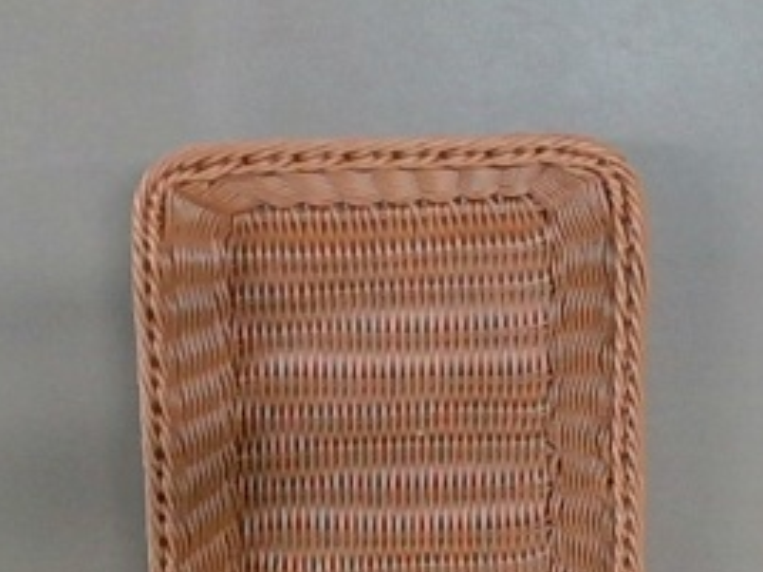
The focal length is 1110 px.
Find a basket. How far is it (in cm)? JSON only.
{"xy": [394, 473], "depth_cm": 58.9}
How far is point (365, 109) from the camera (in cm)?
56.7
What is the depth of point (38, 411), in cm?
58.4
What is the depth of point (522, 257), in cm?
57.3
